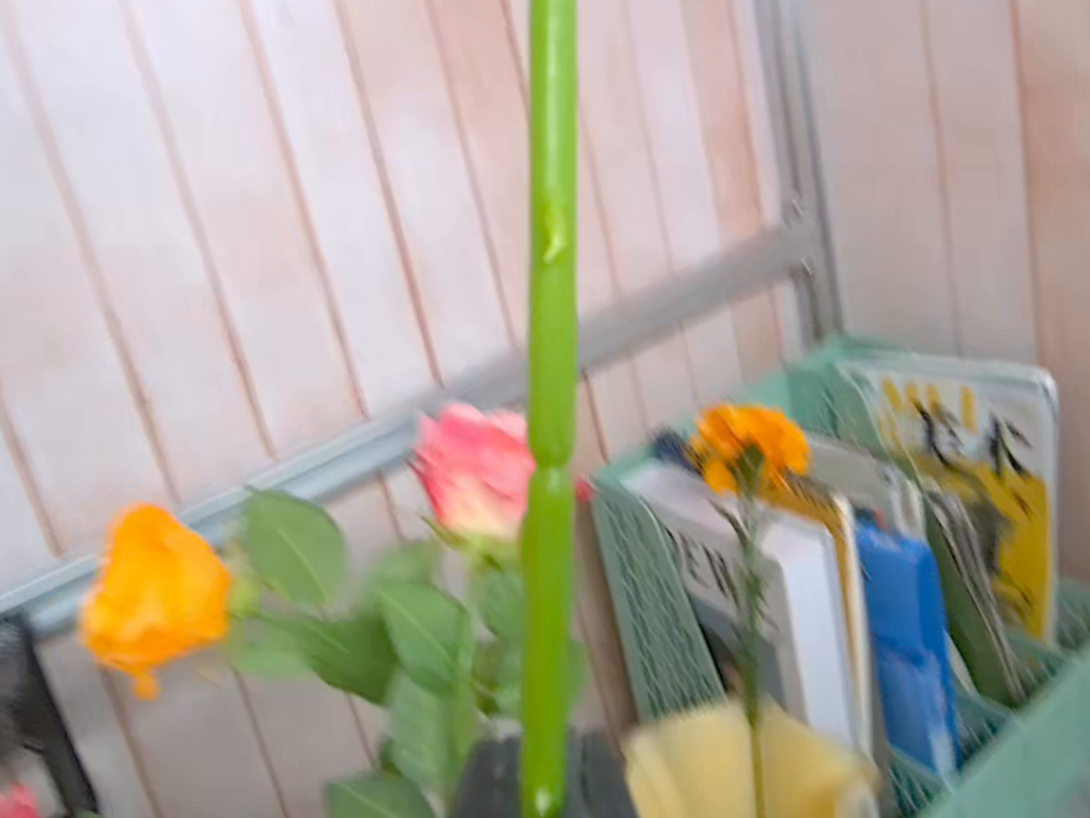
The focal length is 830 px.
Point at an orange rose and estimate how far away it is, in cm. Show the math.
Position in the image: (158, 602)
Opposite edges: (105, 563), (206, 645)
Size in pixels = sqrt((206 - 105)**2 + (645 - 563)**2) = 130 px
True size ~ 5.2 cm
Distance = focal length * true size / size in pixels = 830 * 5.2 / 130 = 33.2 cm
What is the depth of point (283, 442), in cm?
60.8
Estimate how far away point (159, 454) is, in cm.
56.2
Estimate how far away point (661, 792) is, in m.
0.47
